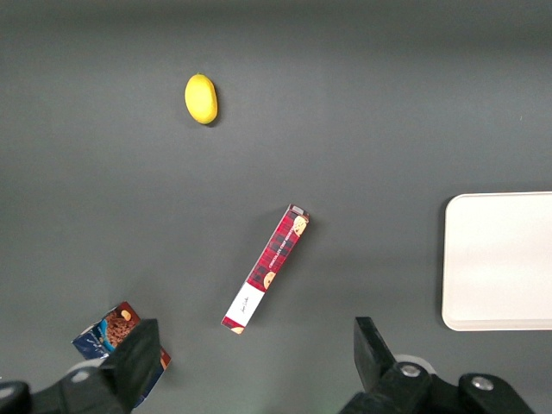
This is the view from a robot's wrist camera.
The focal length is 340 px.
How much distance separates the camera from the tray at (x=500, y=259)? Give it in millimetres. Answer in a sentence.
The tray at (x=500, y=259) has a depth from the camera of 624 millimetres.
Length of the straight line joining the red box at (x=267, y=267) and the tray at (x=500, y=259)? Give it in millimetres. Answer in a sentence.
The distance of the red box at (x=267, y=267) from the tray at (x=500, y=259) is about 440 millimetres.
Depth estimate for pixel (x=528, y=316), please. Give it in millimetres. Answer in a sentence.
In camera coordinates, pixel (x=528, y=316) has a depth of 634 millimetres.
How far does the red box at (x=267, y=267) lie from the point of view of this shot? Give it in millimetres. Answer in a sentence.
Relative to the camera, the red box at (x=267, y=267) sits at a depth of 563 millimetres.
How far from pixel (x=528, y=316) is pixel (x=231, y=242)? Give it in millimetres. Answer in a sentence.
The segment joining pixel (x=231, y=242) and pixel (x=528, y=316) has a length of 583 millimetres.
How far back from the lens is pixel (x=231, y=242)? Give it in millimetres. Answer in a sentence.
In this image, the depth of pixel (x=231, y=242) is roughly 645 millimetres.
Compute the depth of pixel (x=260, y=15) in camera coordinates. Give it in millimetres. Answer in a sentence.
Pixel (x=260, y=15) sits 573 millimetres from the camera.
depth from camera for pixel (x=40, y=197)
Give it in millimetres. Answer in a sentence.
From the viewpoint of this photo, pixel (x=40, y=197) is 638 millimetres away.
